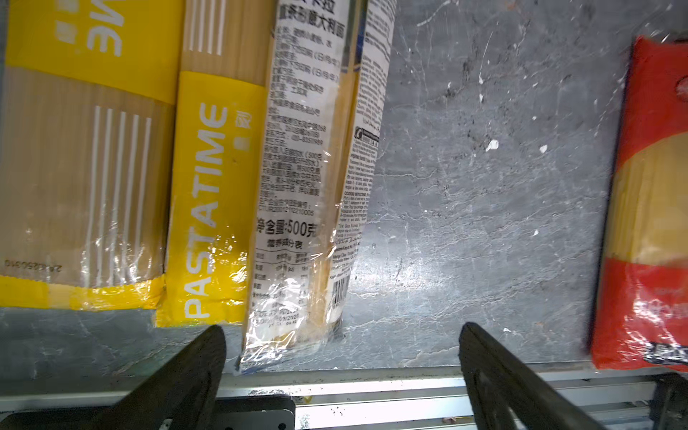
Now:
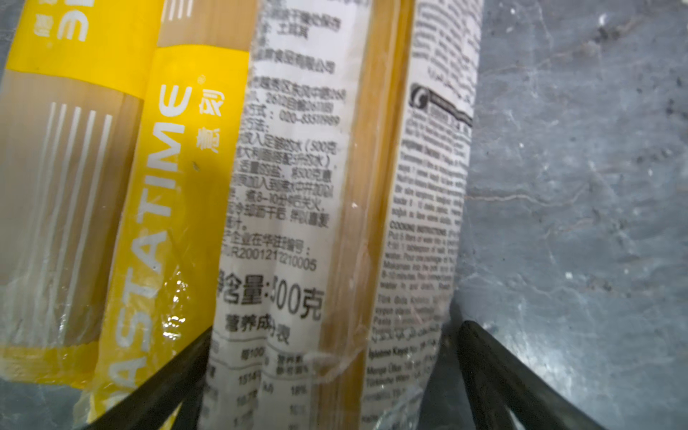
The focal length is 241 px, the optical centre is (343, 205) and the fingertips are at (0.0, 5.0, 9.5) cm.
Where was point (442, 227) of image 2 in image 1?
[364, 192]
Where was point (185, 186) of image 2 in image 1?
[228, 173]
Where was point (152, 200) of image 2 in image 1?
[204, 182]
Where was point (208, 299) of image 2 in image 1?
[246, 239]
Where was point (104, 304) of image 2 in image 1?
[165, 252]
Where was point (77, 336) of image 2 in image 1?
[144, 275]
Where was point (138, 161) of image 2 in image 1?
[183, 154]
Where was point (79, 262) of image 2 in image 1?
[139, 226]
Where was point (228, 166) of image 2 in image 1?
[256, 161]
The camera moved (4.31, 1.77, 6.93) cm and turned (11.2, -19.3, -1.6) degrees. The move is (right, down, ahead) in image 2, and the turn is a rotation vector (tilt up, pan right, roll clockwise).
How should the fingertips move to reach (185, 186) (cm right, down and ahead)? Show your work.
In image 1: (228, 173)
Lens distortion: small
With the camera's turn undone = (228, 173) rotated by (-11.2, 19.3, 1.6) degrees = (318, 220)
Shift in x = 318 − 185 = 133 px
Pixels from centre = 318 − 343 = -25 px
Depth = (focal length × move right − pixels from centre × move ahead) ÷ shift = (241 × 4.31 − (-25) × 6.93) ÷ 133 = (1038.71 − (-173.25)) ÷ 133 = 1211.96 ÷ 133 = 9.1 cm
Right of the camera = (x − centre x) × depth ÷ focal length = (185 − 343) × 9.1 ÷ 241 = -6.0 cm
Down from the camera = (y − centre y) × depth ÷ focal length = (186 − 205) × 9.1 ÷ 241 = -0.7 cm
Offset = (right, down, depth) − fingertips = (-6.0, -0.7, 9.1) − (0.0, 5.0, 9.5) = (-6.0, -5.7, -0.4) cm
Would the fingertips close on that exact spot? no
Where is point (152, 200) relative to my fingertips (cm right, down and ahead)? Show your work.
In image 1: (204, 182)
Lens distortion: small
With the camera's turn undone = (204, 182) rotated by (-11.2, 19.3, 1.6) degrees = (298, 227)
Shift in x = 298 − 152 = 146 px
Pixels from centre = 298 − 343 = -45 px
Depth = (focal length × move right − pixels from centre × move ahead) ÷ shift = (241 × 4.31 − (-45) × 6.93) ÷ 146 = (1038.71 − (-311.85)) ÷ 146 = 1350.56 ÷ 146 = 9.3 cm
Right of the camera = (x − centre x) × depth ÷ focal length = (152 − 343) × 9.3 ÷ 241 = -7.4 cm
Down from the camera = (y − centre y) × depth ÷ focal length = (200 − 205) × 9.3 ÷ 241 = -0.2 cm
Offset = (right, down, depth) − fingertips = (-7.4, -0.2, 9.3) − (0.0, 5.0, 9.5) = (-7.4, -5.2, -0.2) cm
Would the fingertips close on that exact spot? no
